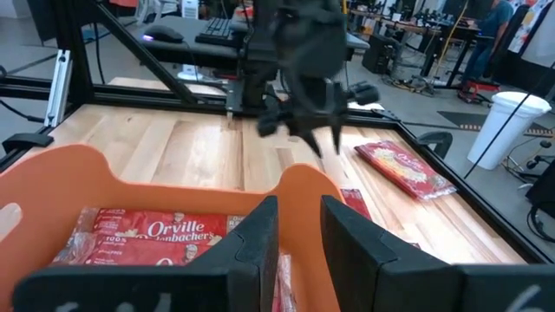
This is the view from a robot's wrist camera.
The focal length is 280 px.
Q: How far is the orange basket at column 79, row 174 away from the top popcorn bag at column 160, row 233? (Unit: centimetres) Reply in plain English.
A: The estimated distance from the top popcorn bag at column 160, row 233 to the orange basket at column 79, row 174 is 9.9 cm.
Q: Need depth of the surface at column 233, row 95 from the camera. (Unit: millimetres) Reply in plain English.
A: Seen from the camera, the surface at column 233, row 95 lies at a depth of 684 mm.
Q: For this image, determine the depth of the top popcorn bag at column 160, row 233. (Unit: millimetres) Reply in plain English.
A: The range from the camera to the top popcorn bag at column 160, row 233 is 271 mm.
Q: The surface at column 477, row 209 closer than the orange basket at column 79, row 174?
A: Nope
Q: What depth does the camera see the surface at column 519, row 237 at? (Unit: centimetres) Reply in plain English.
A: Measured from the camera, the surface at column 519, row 237 is 41.1 cm away.
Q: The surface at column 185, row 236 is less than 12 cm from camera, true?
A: Nope
